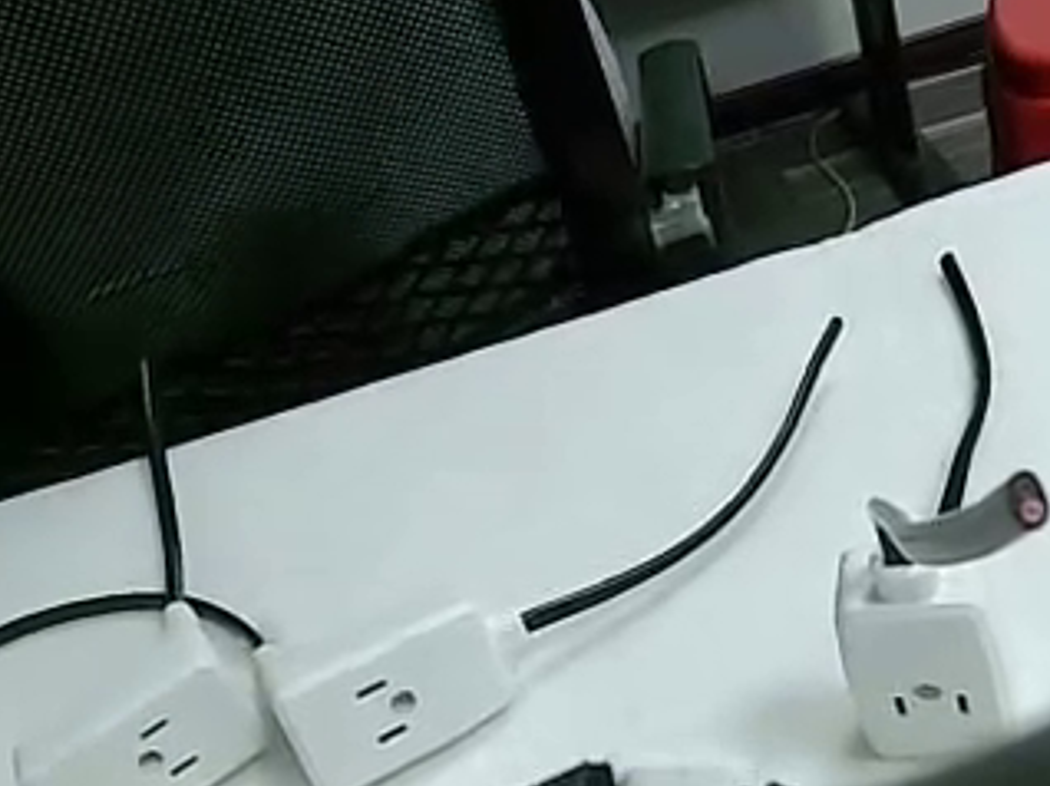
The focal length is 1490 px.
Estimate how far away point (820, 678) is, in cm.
32.0
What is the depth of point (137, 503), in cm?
45.2
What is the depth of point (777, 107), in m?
1.74
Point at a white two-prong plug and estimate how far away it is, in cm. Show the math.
Location: (912, 639)
Edge pixels: (847, 667), (988, 632)
Apparent span = sqrt((988 - 847)^2 + (667 - 632)^2) = 145 px
Real span ≈ 2.8 cm
Distance from the camera = focal length * real span / apparent span = 1490 * 2.8 / 145 = 28.8 cm
